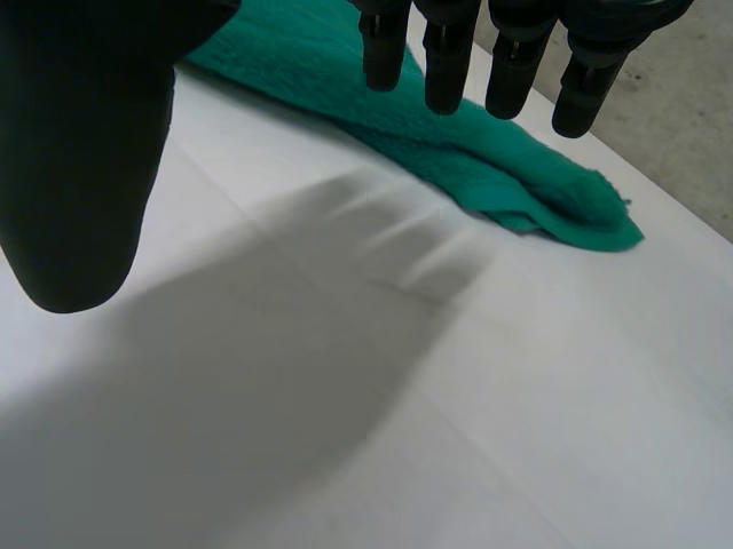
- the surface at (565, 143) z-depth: 0.504 metres
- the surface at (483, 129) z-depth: 0.255 metres
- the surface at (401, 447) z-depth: 0.147 metres
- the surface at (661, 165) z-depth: 0.551 metres
